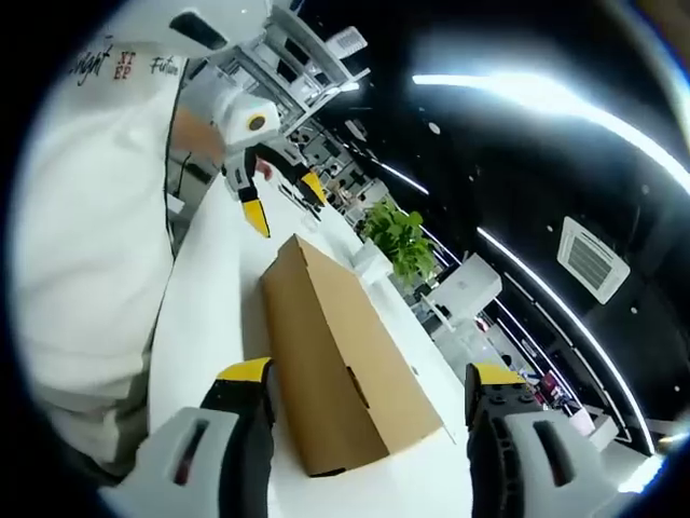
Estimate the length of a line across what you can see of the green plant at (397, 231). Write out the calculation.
Physical size ≈ 35.2 cm
Endpoints: (375, 204), (430, 272)
Size in pixels = √((430 - 375)² + (272 - 204)²) = 87 px
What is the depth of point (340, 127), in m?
5.047
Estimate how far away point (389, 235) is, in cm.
84.2
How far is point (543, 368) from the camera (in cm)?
394.6
